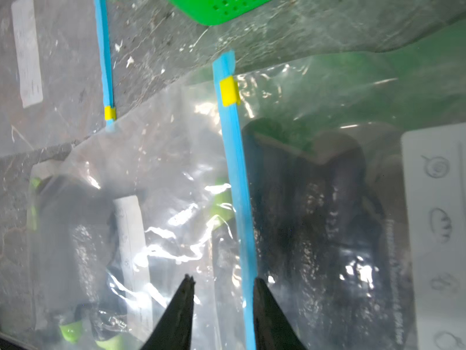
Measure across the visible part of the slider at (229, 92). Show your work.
Real span ~ 1.5 cm
Edges: (227, 77), (232, 104)
Span in the image = sqrt((232 - 227)**2 + (104 - 77)**2) = 27 px
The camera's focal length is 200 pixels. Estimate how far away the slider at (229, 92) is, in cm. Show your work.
Depth = focal length * real span / span in the image = 200 * 1.5 / 27 = 11.1 cm
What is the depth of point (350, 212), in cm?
11.0
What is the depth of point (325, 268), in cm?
11.9
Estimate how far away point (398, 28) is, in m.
0.124
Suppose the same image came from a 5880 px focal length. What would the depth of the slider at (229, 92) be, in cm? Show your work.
Depth = focal length * real span / span in the image = 5880 * 1.5 / 27 = 326.7 cm
